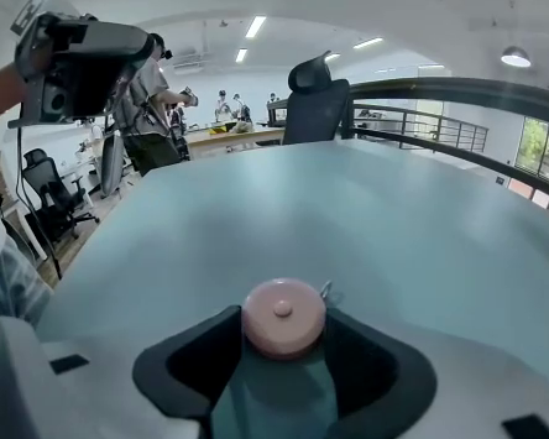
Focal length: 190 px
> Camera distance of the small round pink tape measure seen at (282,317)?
4 inches
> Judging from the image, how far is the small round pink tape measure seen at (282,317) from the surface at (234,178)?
13 inches
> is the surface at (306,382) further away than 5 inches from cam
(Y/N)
N
